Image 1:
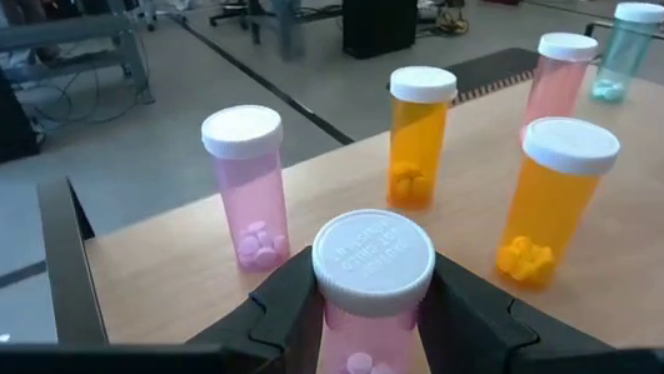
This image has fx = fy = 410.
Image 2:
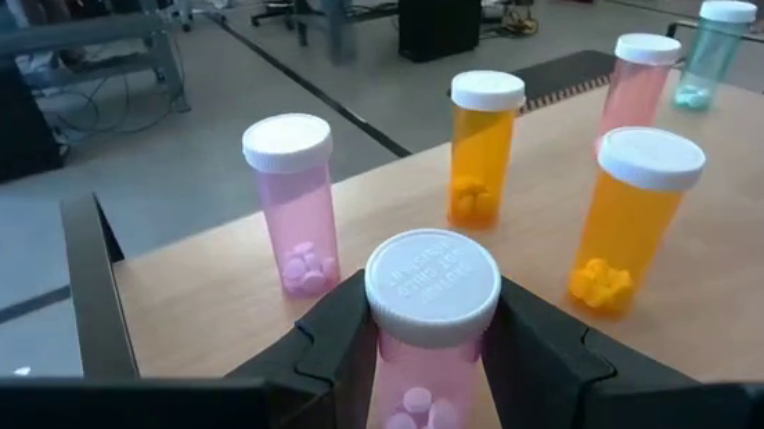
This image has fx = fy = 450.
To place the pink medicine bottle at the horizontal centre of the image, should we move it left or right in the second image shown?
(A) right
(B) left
B
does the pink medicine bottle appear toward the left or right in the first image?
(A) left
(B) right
B
